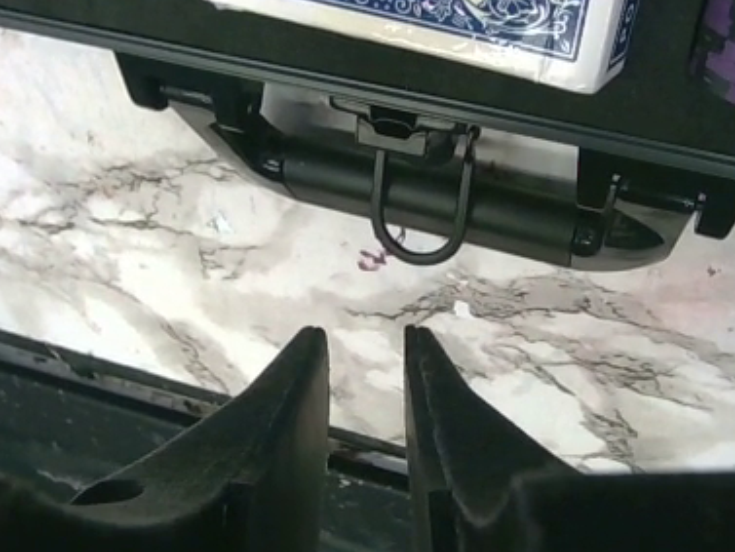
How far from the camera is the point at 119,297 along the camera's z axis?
32.8 cm

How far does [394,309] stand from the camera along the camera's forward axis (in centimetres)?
27.4

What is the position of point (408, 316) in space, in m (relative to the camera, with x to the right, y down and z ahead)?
(0.015, 0.014, 0.273)

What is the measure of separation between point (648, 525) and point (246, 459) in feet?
0.20

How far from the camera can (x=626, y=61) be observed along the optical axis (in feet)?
0.48

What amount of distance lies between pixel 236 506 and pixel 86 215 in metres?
0.26

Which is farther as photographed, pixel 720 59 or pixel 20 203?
pixel 20 203

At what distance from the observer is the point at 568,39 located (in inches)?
5.25

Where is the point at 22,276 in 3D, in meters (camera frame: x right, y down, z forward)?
(-0.154, 0.000, 0.346)

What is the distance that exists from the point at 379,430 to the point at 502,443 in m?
0.23

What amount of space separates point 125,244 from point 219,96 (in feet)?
0.43

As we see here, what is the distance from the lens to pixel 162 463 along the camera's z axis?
86 mm

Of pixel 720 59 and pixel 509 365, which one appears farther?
pixel 509 365

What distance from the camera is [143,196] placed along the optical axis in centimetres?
29.2

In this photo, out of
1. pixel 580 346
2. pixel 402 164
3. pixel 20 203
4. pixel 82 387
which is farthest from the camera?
pixel 82 387

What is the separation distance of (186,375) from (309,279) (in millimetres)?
91

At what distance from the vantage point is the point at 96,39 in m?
0.20

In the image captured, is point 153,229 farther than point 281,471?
Yes

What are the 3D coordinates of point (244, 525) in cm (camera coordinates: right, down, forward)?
(-1.3, 2.6, 8.2)

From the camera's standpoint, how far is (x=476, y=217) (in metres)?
0.21

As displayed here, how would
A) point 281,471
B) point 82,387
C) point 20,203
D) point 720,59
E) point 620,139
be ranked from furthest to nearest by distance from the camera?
point 82,387
point 20,203
point 620,139
point 720,59
point 281,471

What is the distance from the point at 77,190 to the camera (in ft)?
1.00

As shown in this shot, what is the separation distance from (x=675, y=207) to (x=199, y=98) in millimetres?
122
